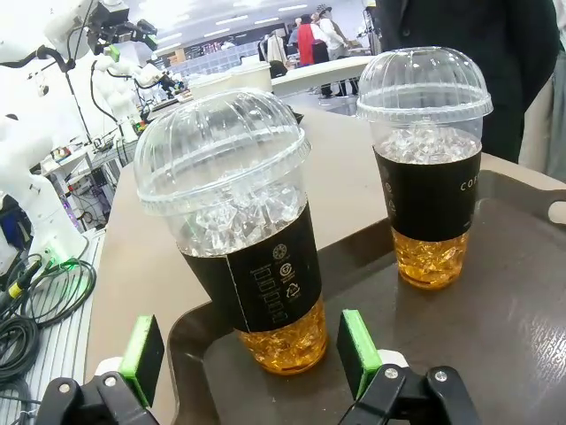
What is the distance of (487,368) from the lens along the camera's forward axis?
165mm

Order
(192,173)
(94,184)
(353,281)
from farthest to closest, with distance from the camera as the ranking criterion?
(94,184), (353,281), (192,173)

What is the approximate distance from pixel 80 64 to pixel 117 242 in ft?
8.035

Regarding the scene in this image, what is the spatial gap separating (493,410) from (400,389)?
11.9cm

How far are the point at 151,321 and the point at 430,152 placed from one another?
0.568ft

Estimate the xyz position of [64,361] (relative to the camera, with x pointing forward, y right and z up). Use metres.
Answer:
(0.450, -0.402, -0.257)

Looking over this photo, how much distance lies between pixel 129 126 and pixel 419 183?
2491mm

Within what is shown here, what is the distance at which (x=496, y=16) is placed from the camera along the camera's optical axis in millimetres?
358

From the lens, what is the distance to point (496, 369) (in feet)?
0.530

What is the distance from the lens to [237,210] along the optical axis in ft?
0.404

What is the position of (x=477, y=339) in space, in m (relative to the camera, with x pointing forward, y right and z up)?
(0.187, 0.137, -0.083)

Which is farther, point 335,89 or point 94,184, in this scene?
point 335,89

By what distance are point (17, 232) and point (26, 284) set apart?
2.960 m

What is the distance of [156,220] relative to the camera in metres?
0.497

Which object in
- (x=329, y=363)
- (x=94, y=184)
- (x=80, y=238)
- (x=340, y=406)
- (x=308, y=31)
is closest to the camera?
(x=340, y=406)

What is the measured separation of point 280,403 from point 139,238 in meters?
0.360

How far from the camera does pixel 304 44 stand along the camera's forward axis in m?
5.443

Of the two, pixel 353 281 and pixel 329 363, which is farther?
pixel 353 281

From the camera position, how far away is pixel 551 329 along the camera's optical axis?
0.544 ft

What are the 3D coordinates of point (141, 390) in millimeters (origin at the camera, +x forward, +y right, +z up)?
(95, -51, -60)

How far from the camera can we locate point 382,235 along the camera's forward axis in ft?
0.956

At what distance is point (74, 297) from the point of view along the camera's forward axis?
619 millimetres

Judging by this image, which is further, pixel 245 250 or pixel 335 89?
pixel 335 89
